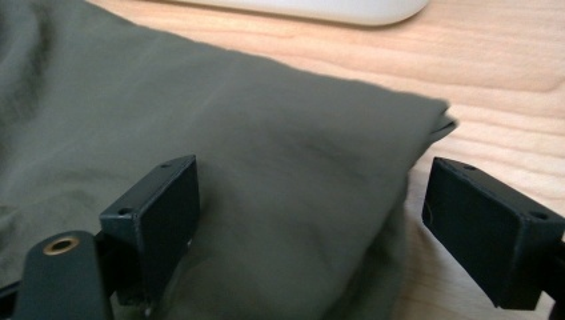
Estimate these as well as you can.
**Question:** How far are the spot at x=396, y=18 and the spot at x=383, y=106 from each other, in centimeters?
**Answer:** 7.6 centimeters.

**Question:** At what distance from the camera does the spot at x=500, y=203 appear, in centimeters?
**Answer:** 6.5 centimeters.

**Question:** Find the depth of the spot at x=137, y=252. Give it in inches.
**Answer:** 2.5 inches.

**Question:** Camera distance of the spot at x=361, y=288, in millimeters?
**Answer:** 87 millimeters.

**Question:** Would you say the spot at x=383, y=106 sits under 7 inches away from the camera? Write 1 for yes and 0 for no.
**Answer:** 1

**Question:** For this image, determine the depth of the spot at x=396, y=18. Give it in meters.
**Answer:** 0.159 meters.

